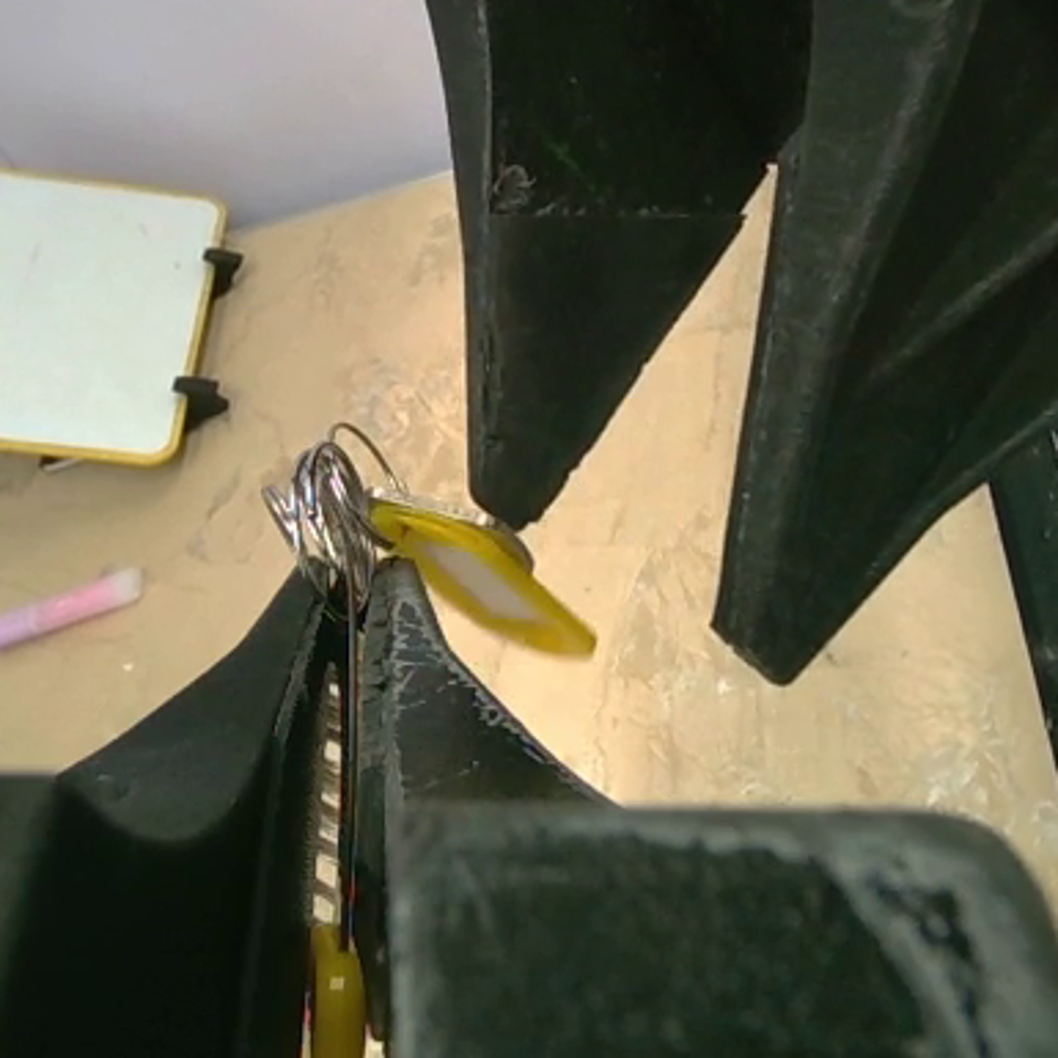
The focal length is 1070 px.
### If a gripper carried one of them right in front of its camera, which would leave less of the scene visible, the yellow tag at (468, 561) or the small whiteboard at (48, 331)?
the small whiteboard

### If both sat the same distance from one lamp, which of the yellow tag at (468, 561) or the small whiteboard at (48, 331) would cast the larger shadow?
the small whiteboard

